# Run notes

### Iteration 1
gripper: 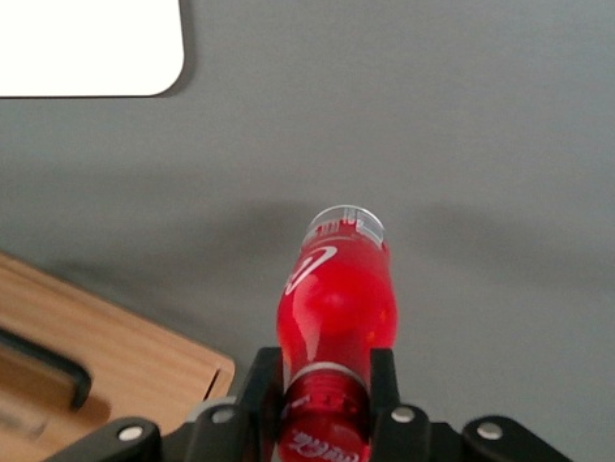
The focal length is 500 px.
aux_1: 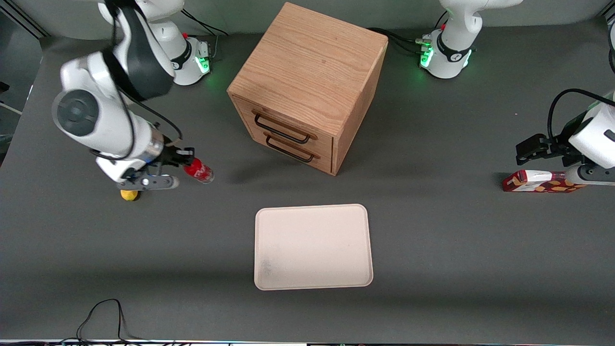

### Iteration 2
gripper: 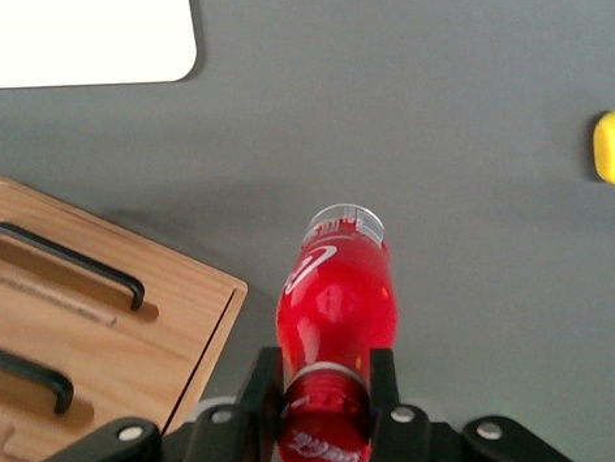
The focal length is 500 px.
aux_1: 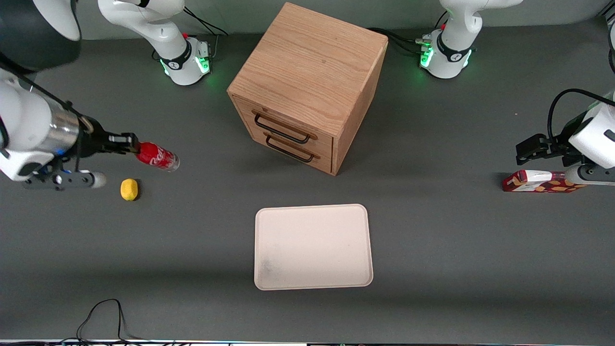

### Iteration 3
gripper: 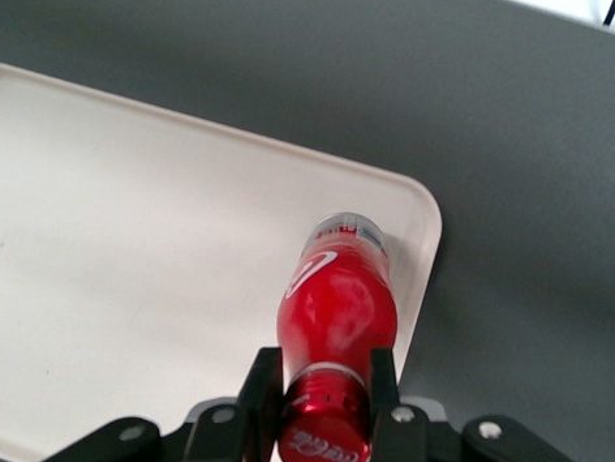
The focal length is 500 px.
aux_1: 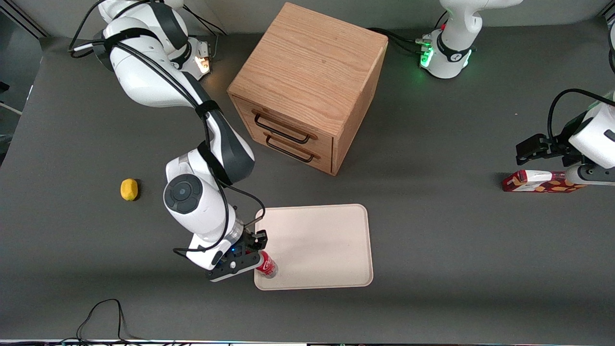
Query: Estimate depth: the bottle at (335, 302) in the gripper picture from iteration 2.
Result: 188 millimeters.
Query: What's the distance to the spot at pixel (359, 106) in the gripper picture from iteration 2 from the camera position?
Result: 553 millimeters.
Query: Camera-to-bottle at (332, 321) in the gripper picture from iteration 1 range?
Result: 184 millimeters.
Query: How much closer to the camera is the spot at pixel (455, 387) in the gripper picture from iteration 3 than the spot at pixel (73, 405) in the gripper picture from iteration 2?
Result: 93 millimeters.
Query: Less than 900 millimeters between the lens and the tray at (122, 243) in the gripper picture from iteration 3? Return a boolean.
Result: True
